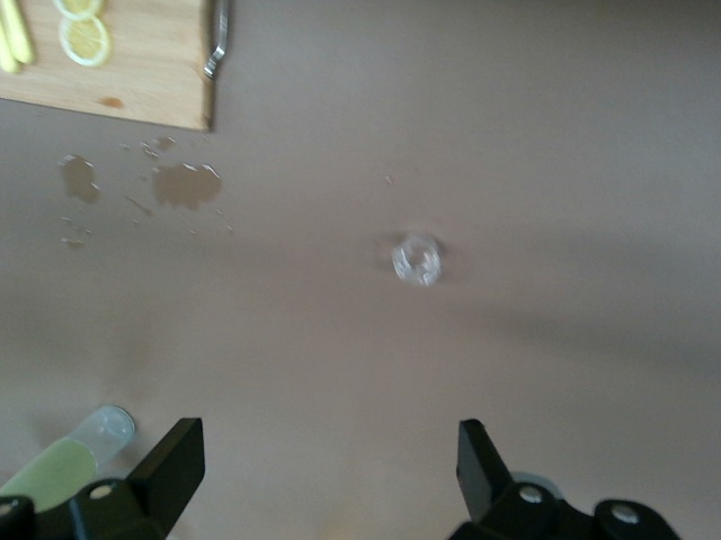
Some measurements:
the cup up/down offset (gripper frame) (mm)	33 up
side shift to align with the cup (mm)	81 right
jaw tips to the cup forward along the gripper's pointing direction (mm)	367
